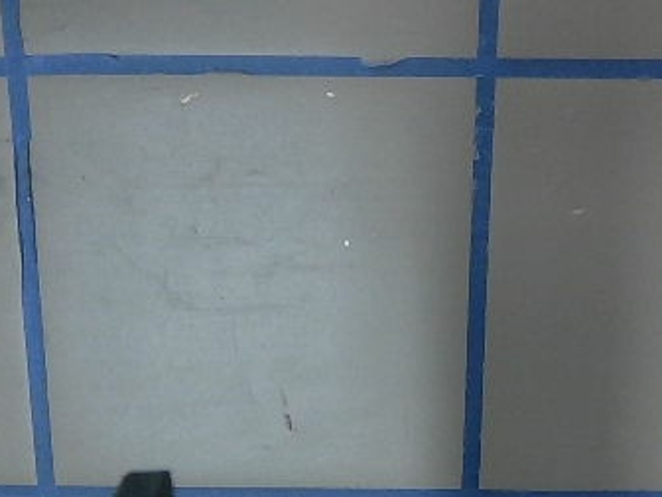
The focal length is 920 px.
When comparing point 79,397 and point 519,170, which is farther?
point 79,397

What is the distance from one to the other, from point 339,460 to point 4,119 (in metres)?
0.25

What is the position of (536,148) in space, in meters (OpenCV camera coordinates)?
(0.105, -0.051, 0.468)

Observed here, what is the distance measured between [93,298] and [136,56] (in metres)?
0.13

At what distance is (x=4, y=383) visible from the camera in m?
0.51

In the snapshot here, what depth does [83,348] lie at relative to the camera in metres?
0.50

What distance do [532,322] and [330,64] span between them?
17.2 cm

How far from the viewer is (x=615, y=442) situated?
1.636 ft

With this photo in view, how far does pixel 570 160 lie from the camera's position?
1.536 ft

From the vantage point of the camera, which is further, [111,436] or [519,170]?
[111,436]

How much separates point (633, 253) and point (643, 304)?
0.03 metres

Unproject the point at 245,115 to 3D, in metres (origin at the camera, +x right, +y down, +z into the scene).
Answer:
(-0.043, -0.067, 0.472)

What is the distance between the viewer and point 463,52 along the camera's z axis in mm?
460

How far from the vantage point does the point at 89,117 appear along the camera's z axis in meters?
0.48

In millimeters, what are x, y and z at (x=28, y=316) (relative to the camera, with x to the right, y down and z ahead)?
(-160, 36, 500)

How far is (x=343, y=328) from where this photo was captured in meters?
0.49

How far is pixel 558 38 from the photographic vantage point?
17.96 inches

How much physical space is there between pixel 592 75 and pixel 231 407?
0.26 metres

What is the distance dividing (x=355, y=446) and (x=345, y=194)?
5.52 inches

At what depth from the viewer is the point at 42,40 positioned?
47.0cm

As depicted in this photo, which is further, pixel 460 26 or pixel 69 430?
pixel 69 430
